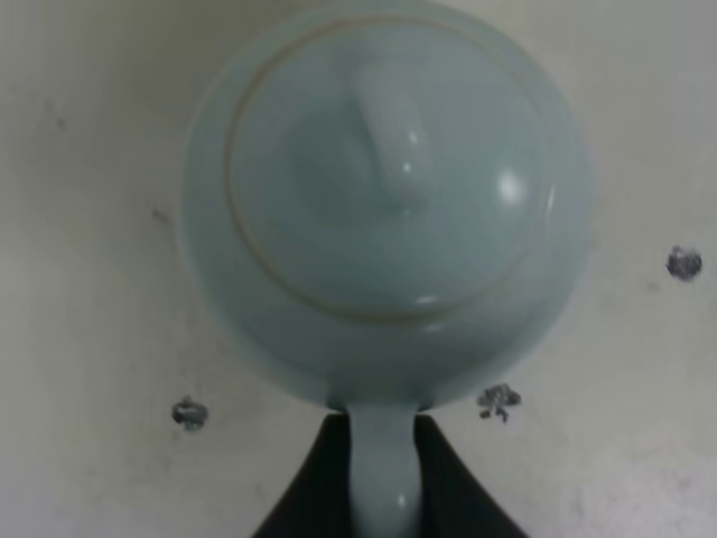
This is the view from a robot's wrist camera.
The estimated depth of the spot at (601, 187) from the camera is 201mm.
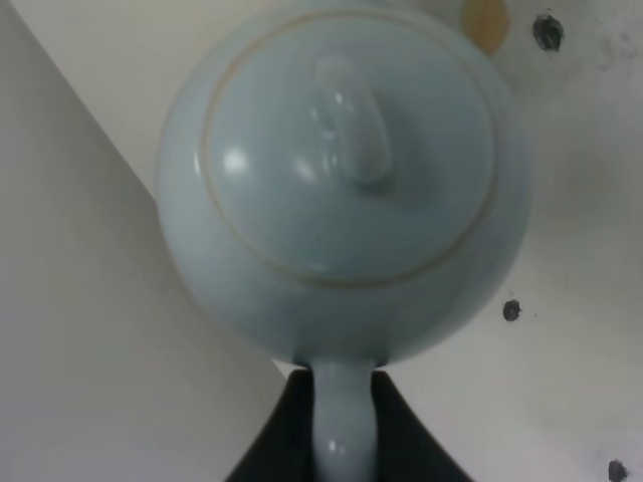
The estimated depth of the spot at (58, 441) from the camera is 373mm.
